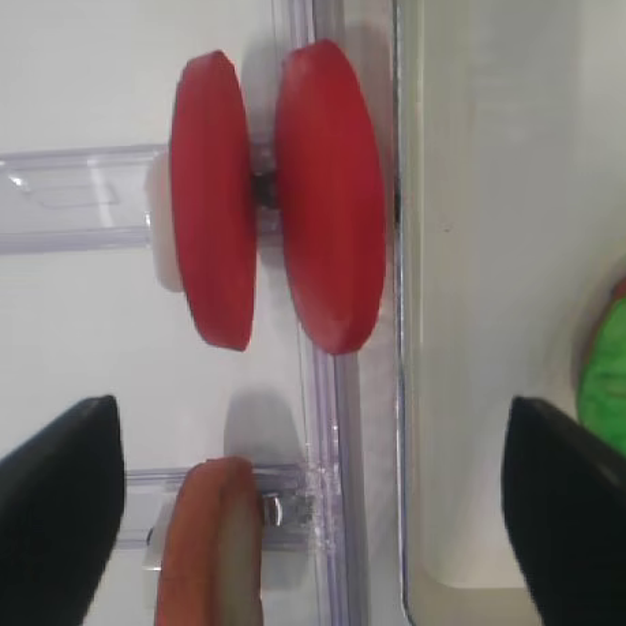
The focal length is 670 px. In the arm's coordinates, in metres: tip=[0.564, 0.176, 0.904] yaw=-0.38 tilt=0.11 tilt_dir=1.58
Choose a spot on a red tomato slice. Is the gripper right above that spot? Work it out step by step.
Red tomato slice: pixel (210, 149)
Where the gripper would land: (318, 319)
Gap right in the picture: about -0.024 m
Gap up in the picture: about 0.045 m
Picture right, in the arm's axes = (cos(yaw), sin(yaw)) = (cos(-0.38), sin(-0.38)) = (0.929, -0.371)
Picture up, in the arm's axes = (-sin(yaw), cos(yaw)) = (0.371, 0.929)
Move = gap right * picture right + gap up * picture up = -0.024 * (0.929, -0.371) + 0.045 * (0.371, 0.929) = (-0.006, 0.051) m
New position = tip + move = (0.564, 0.176) + (-0.006, 0.051) = (0.558, 0.227) m
Length of the move = sqrt((-0.006)^2 + 0.051^2) = 0.051 m
Lined up (within 0.02 m)? 0.051 >= 0.02, so no
